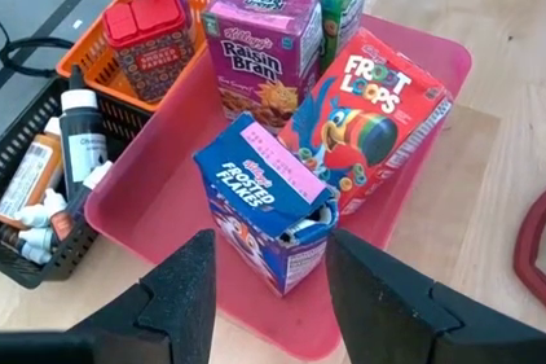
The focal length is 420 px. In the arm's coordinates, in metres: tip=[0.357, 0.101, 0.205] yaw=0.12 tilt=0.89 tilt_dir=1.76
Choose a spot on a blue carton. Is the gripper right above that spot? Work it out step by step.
Blue carton: at (273, 197)
Going straight down, the gripper lands at: (274, 353)
Gap right in the image ≈ 0.004 m
Gap up in the image ≈ 0.058 m
Image right, in the arm's axes = (cos(yaw), sin(yaw)) = (cos(0.12), sin(0.12)) = (0.993, 0.120)
Image up, in the arm's axes = (-sin(yaw), cos(yaw)) = (-0.120, 0.993)
Move = gap right × image right + gap up × image up = 0.004 × (0.993, 0.120) + 0.058 × (-0.120, 0.993) = (-0.003, 0.058) m
New position = tip + move = (0.357, 0.101) + (-0.003, 0.058) = (0.354, 0.159) m
Length of the move = √((-0.003)² + 0.058²) = 0.058 m
Lined up (within 0.02 m)? 0.058 ≥ 0.02, so no
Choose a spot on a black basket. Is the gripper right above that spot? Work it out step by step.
Black basket: at (7, 212)
Going straight down, the gripper lands at: (274, 353)
Gap right in the image ≈ -0.201 m
Gap up in the image ≈ 0.099 m
Image right, in the arm's axes = (cos(yaw), sin(yaw)) = (cos(0.12), sin(0.12)) = (0.993, 0.120)
Image up, in the arm's axes = (-sin(yaw), cos(yaw)) = (-0.120, 0.993)
Move = gap right × image right + gap up × image up = -0.201 × (0.993, 0.120) + 0.099 × (-0.120, 0.993) = (-0.211, 0.074) m
New position = tip + move = (0.357, 0.101) + (-0.211, 0.074) = (0.146, 0.175) m
Length of the move = √((-0.211)² + 0.074²) = 0.224 m
Lined up (within 0.02 m)? 0.224 ≥ 0.02, so no
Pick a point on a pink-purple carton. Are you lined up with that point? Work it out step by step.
Pink-purple carton: at (258, 43)
Going straight down, the gripper lands at: (274, 353)
Gap right in the image ≈ 0.000 m
Gap up in the image ≈ 0.174 m
Image right, in the arm's axes = (cos(yaw), sin(yaw)) = (cos(0.12), sin(0.12)) = (0.993, 0.120)
Image up, in the arm's axes = (-sin(yaw), cos(yaw)) = (-0.120, 0.993)
Move = gap right × image right + gap up × image up = 0.000 × (0.993, 0.120) + 0.174 × (-0.120, 0.993) = (-0.021, 0.173) m
New position = tip + move = (0.357, 0.101) + (-0.021, 0.173) = (0.336, 0.274) m
Length of the move = √((-0.021)² + 0.173²) = 0.174 m
Lined up (within 0.02 m)? 0.174 ≥ 0.02, so no
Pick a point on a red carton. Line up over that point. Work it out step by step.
Red carton: at (370, 114)
Going straight down, the gripper lands at: (274, 353)
Gap right in the image ≈ 0.071 m
Gap up in the image ≈ 0.132 m
Image right, in the arm's axes = (cos(yaw), sin(yaw)) = (cos(0.12), sin(0.12)) = (0.993, 0.120)
Image up, in the arm's axes = (-sin(yaw), cos(yaw)) = (-0.120, 0.993)
Move = gap right × image right + gap up × image up = 0.071 × (0.993, 0.120) + 0.132 × (-0.120, 0.993) = (0.055, 0.140) m
New position = tip + move = (0.357, 0.101) + (0.055, 0.140) = (0.412, 0.241) m
Length of the move = √(0.055² + 0.140²) = 0.150 m
Lined up already (within 0.02 m)? 0.150 ≥ 0.02, so no
